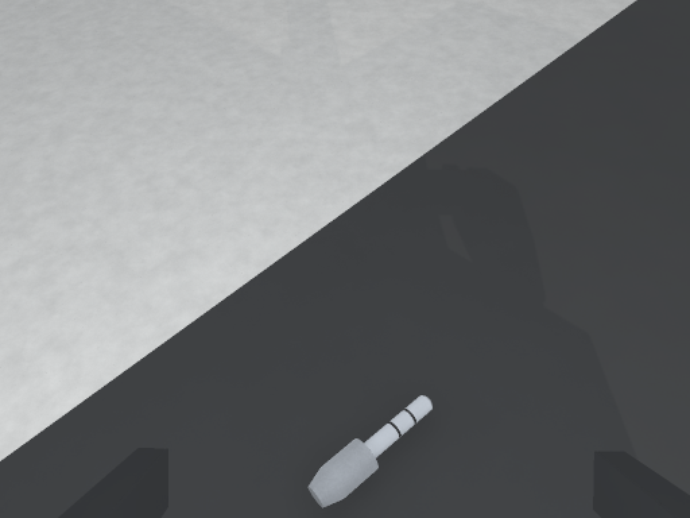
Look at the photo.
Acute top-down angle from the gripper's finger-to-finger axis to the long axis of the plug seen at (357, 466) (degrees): 40
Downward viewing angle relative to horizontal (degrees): 48
